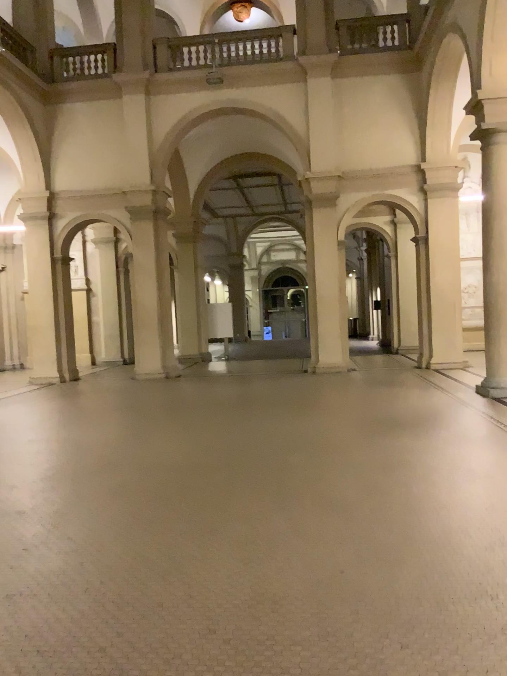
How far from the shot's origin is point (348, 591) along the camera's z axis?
9.50 feet

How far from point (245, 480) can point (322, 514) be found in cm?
101

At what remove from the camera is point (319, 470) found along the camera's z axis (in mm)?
4996

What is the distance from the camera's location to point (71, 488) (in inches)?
188

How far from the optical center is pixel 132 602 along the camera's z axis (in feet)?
9.46

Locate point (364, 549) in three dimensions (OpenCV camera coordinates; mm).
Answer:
(675, 1318, 3387)

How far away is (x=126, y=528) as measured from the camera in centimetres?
389

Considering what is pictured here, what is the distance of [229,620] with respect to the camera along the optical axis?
2.67m

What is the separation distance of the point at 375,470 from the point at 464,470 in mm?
750

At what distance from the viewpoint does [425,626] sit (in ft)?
8.43

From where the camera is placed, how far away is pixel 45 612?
9.25 feet

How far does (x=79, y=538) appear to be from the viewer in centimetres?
373

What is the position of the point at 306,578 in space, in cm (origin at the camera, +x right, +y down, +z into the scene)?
(29, 135, 306)

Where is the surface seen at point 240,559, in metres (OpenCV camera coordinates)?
(-0.07, 1.35, 3.31)
